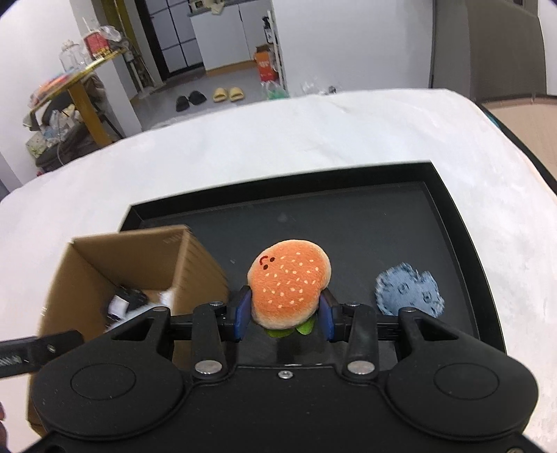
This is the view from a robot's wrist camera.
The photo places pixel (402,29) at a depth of 0.981 m.
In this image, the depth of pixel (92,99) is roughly 1.033 m.
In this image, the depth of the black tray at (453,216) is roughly 0.229 m.
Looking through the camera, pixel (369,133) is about 0.390 m away.
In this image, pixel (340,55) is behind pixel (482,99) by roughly 0.725 m.
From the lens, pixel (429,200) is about 0.271 m away.
